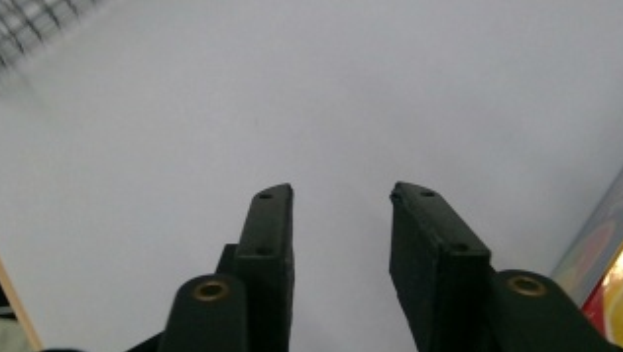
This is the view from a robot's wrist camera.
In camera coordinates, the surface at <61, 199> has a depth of 217 mm.
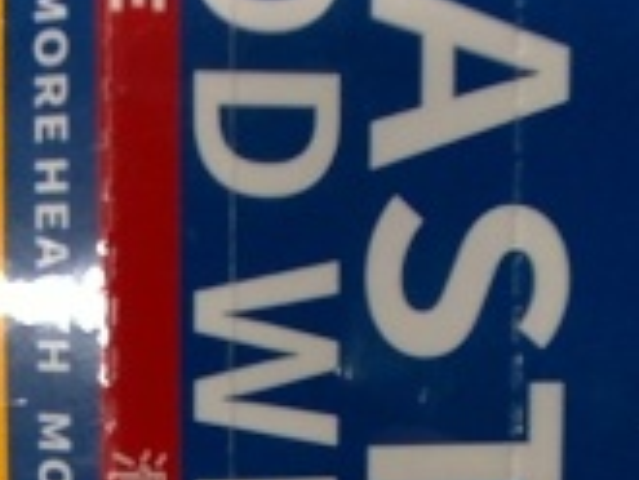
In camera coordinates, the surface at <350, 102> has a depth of 55 mm.
